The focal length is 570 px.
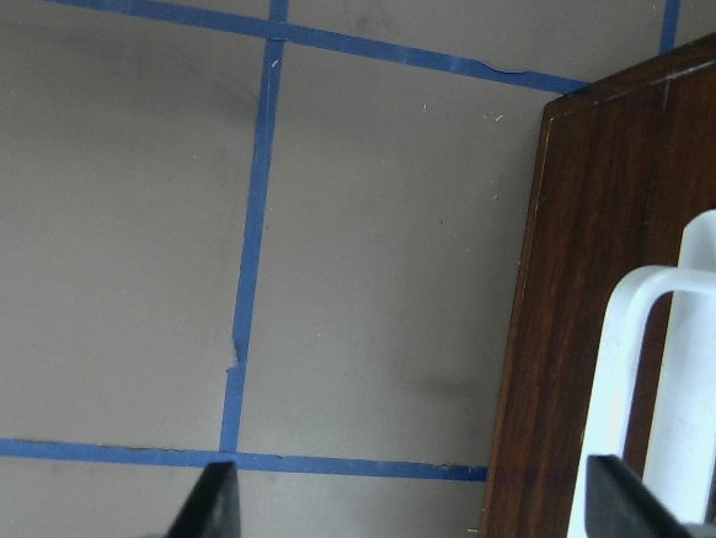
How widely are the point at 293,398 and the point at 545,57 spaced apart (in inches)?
9.91

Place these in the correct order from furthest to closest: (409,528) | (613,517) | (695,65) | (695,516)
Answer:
(409,528), (695,65), (695,516), (613,517)

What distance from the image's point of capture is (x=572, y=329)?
0.275 metres

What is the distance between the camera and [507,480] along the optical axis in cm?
32.5

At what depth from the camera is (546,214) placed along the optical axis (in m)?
0.317

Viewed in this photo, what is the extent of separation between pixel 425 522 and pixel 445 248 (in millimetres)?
171

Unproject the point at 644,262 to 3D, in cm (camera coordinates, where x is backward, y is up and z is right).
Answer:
(-22.7, 0.2, 11.5)

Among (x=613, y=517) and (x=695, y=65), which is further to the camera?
(x=695, y=65)

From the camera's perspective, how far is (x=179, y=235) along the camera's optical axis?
0.315 metres

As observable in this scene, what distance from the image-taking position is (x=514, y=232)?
0.344m

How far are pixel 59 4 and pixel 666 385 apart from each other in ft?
1.090

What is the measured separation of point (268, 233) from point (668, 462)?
22.1 centimetres

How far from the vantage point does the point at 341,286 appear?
1.087ft

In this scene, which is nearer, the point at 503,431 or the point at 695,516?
the point at 695,516

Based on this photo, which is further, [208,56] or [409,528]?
[409,528]

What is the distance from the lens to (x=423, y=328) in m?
0.342

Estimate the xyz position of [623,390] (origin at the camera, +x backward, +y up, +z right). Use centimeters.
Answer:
(-17.9, -3.9, 8.4)

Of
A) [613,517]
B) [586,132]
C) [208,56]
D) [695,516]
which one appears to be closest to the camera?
[613,517]

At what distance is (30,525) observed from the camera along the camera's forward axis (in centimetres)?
31.8

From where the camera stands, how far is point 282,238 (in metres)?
0.324

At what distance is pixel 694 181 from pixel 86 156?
11.28 inches

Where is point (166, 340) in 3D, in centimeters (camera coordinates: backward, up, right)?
(-32.0, -4.0, -10.6)

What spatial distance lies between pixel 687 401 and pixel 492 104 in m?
0.206
